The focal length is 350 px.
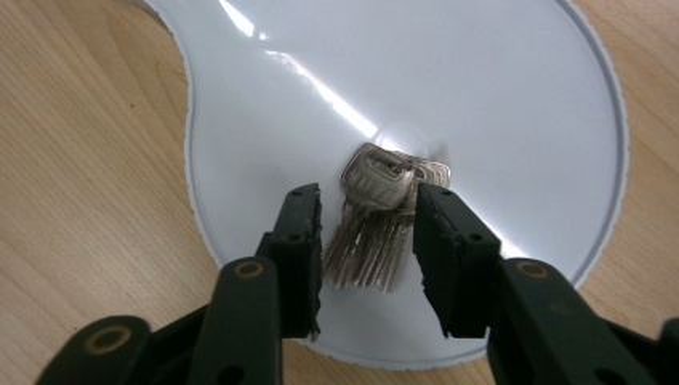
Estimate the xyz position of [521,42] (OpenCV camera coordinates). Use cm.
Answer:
(7.4, -6.0, 14.0)

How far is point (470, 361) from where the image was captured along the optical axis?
0.476 feet

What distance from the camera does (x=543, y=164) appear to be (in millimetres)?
136

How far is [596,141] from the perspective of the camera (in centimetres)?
13.5

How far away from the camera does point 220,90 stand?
0.460 ft

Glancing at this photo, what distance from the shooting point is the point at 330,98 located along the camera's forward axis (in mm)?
141

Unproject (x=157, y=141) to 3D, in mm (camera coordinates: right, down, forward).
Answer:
(-78, -22, 150)

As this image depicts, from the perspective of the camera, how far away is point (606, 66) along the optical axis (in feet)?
0.445

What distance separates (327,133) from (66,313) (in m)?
0.139

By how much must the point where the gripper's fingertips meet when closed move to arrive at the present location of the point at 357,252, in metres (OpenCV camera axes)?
(-0.002, 0.015, 0.012)

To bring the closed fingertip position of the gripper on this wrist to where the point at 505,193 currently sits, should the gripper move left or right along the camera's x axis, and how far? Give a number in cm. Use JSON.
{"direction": "right", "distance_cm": 5.6}

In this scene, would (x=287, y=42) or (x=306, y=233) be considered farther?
(x=287, y=42)

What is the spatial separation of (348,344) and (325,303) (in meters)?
0.018

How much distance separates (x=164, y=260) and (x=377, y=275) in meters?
0.092

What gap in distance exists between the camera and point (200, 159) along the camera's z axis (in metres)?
0.139

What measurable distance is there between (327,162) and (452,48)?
6.8 cm

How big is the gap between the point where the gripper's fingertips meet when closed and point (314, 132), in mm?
46

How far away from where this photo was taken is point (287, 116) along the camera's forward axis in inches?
5.54

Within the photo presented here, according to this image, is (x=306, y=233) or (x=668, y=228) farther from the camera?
(x=668, y=228)

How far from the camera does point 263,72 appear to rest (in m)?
0.141

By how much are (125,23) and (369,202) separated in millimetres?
132

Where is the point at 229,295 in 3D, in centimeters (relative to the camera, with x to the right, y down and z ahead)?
(-1.9, 1.8, 6.1)

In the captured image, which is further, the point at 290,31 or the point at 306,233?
the point at 290,31

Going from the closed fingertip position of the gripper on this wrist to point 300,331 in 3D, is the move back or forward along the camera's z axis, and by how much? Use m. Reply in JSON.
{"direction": "back", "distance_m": 0.035}
